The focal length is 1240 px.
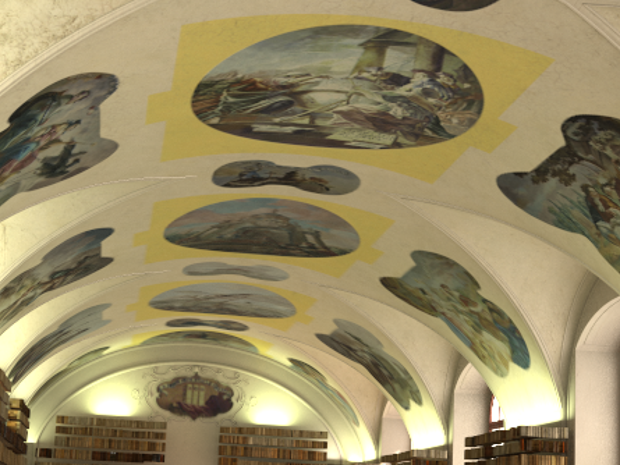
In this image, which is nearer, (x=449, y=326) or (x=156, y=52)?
(x=156, y=52)

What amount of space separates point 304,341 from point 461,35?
21338 mm

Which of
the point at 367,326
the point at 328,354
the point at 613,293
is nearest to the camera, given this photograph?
the point at 613,293

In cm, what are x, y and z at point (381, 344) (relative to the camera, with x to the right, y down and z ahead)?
(174, 276, 3039)

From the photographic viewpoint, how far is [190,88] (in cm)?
1572

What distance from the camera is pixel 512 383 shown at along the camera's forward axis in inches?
968

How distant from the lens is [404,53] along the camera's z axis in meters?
14.9

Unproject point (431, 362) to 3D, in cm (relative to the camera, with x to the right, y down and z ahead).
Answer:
(291, 314, 2977)

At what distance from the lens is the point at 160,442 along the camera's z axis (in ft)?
126

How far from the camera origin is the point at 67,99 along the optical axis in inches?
573

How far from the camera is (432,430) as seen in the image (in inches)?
1222

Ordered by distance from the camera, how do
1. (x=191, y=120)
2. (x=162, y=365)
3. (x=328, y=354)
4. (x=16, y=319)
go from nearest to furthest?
1. (x=191, y=120)
2. (x=16, y=319)
3. (x=328, y=354)
4. (x=162, y=365)

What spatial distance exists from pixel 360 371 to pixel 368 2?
70.2ft

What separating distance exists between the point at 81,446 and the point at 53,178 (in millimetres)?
21277

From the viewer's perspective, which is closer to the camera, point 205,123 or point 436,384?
point 205,123

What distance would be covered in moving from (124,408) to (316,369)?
624 cm

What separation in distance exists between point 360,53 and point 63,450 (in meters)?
24.9

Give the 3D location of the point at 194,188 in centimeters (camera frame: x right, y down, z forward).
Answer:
(-194, -73, 2074)

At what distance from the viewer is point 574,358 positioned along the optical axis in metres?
22.4

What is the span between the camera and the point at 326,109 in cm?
1704

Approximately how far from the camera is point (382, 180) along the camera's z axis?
781 inches

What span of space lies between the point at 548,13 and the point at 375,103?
3823mm

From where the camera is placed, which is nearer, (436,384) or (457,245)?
(457,245)
